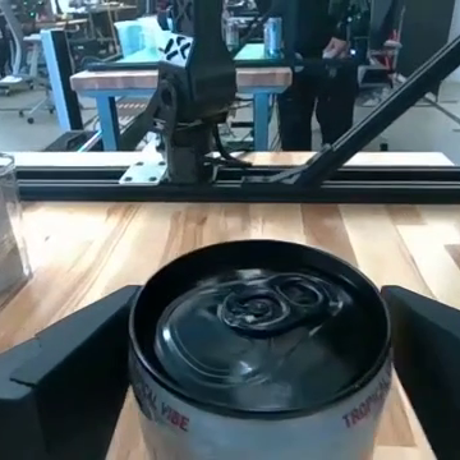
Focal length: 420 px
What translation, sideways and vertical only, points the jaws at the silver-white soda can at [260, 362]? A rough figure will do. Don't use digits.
left: four millimetres and down: zero millimetres
